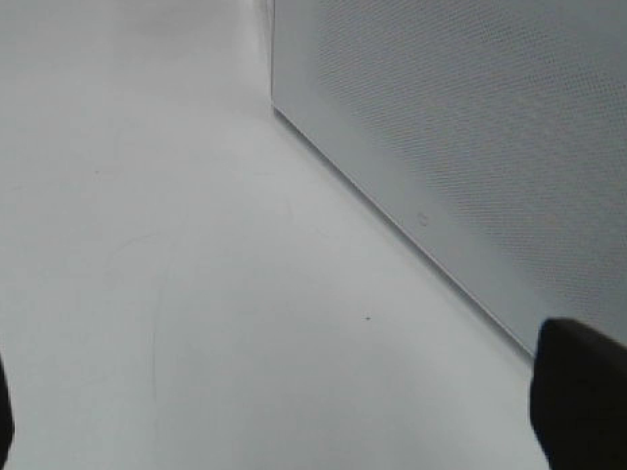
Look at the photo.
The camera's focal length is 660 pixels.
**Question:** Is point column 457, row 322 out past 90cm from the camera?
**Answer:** no

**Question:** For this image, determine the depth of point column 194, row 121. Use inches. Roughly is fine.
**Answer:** 20in

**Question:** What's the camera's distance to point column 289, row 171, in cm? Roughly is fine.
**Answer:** 48cm

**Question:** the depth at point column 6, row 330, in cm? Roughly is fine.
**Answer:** 38cm

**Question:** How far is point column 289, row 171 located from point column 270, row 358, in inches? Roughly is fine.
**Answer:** 6in

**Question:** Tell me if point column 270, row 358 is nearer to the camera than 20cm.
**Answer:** no

